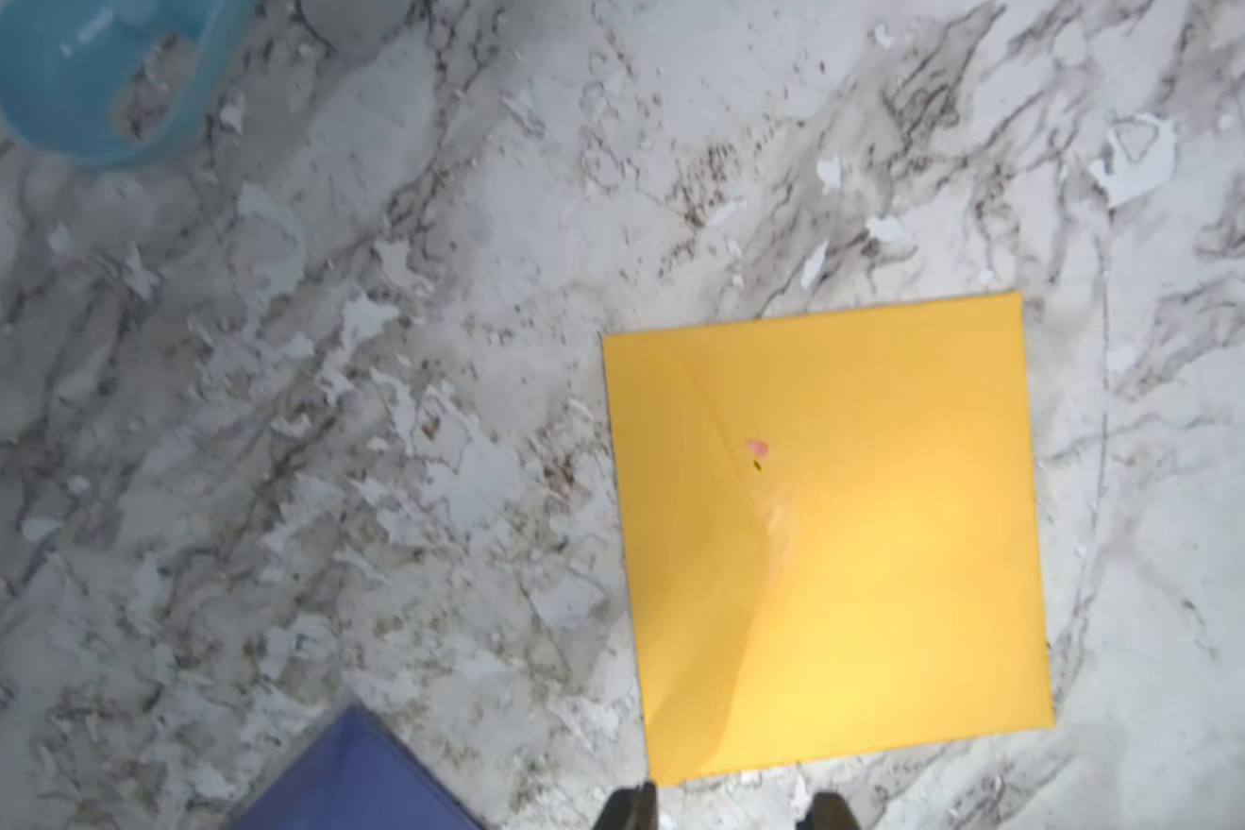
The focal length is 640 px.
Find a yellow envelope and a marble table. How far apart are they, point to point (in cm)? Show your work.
Yellow envelope: at (828, 535), depth ≈ 16.6 cm
Marble table: at (294, 466), depth ≈ 15.9 cm
Gap in the image plane ≈ 13.6 cm
Depth gap = 16.6 - 15.9 = 0.7 cm
Distance = sqrt(gap in the image plane^2 + depth gap^2) = sqrt(13.6^2 + 0.7^2) = 13.6 cm
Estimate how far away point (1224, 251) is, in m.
0.169
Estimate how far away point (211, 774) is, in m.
0.162
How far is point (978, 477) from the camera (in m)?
0.167
